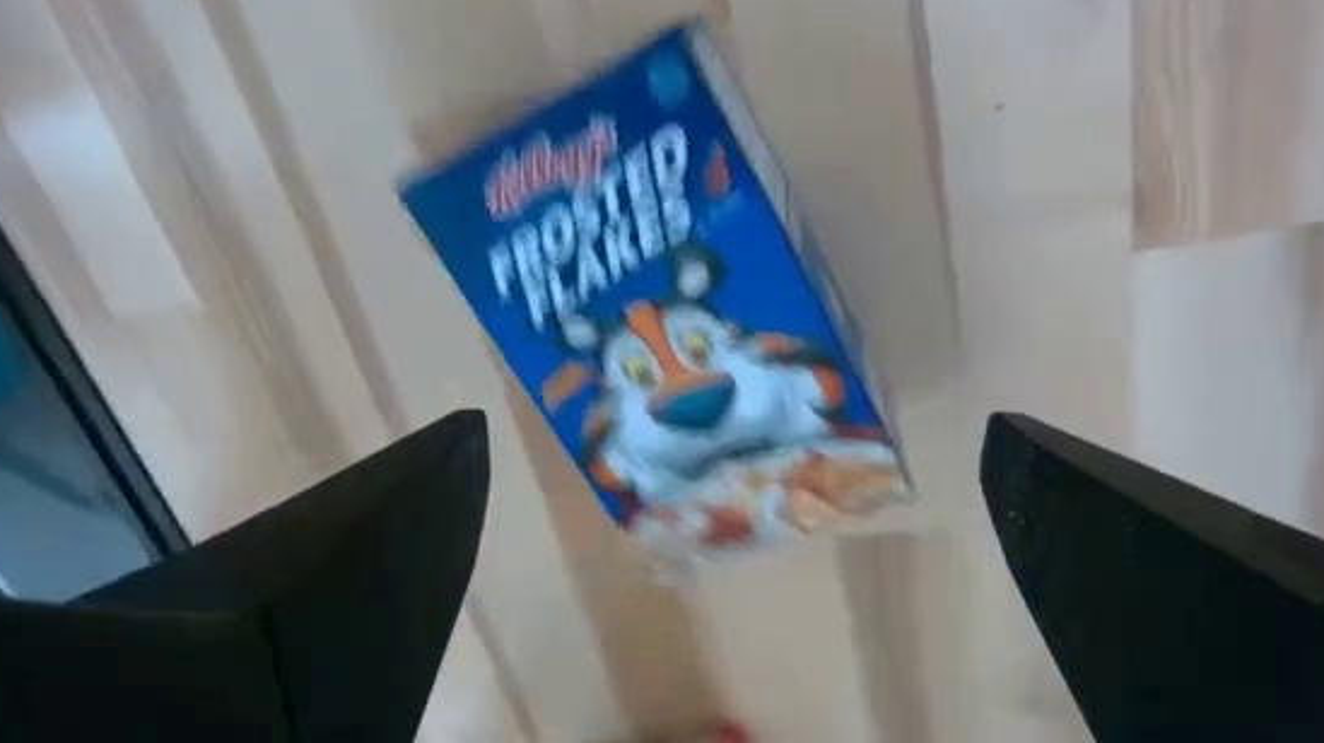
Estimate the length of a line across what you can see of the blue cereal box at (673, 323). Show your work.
Real size ≈ 11.2 cm
Opposite edges: (546, 104), (796, 534)
Size in the image = √((796 − 546)² + (534 − 104)²) = 497 px
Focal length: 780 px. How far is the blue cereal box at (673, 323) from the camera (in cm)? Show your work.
Depth = focal length × real size / size in the image = 780 × 11.2 / 497 = 17.6 cm
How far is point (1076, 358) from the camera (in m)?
0.213
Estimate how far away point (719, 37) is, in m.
0.187
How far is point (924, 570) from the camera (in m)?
0.250
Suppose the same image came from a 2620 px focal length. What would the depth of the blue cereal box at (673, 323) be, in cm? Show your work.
Depth = focal length × real size / size in the image = 2620 × 11.2 / 497 = 59.0 cm
